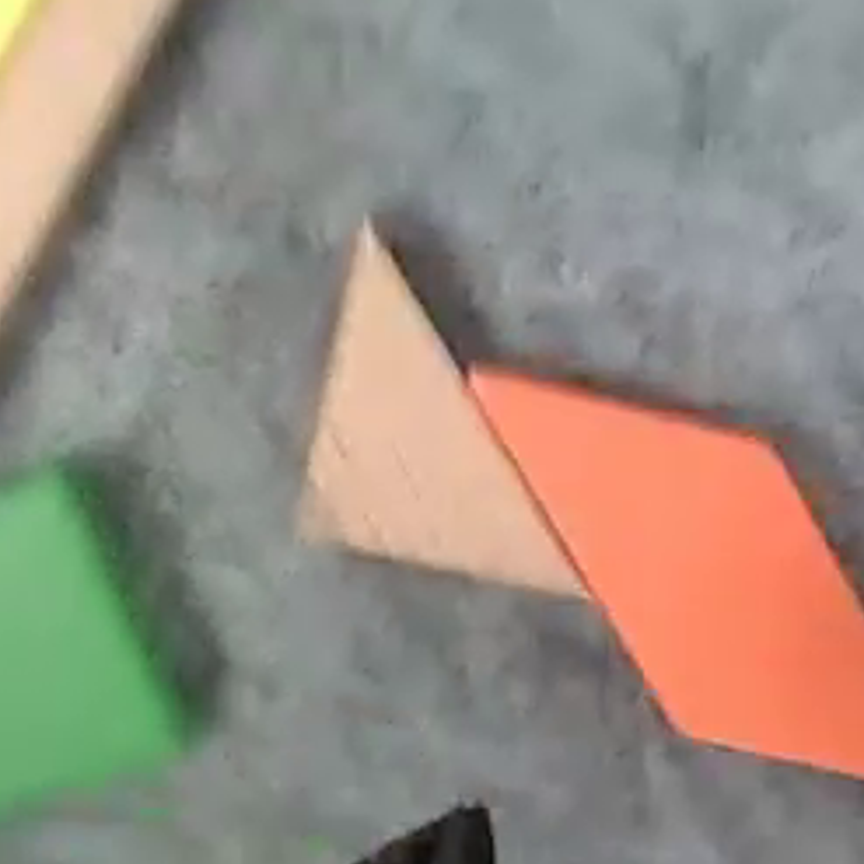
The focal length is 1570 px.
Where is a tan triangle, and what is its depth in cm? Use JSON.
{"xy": [407, 442], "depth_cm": 16.7}
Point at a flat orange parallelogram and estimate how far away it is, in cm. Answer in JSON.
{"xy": [711, 578], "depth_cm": 17.5}
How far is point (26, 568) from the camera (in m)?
0.166
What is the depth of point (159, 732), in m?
0.174
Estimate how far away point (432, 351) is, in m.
0.165
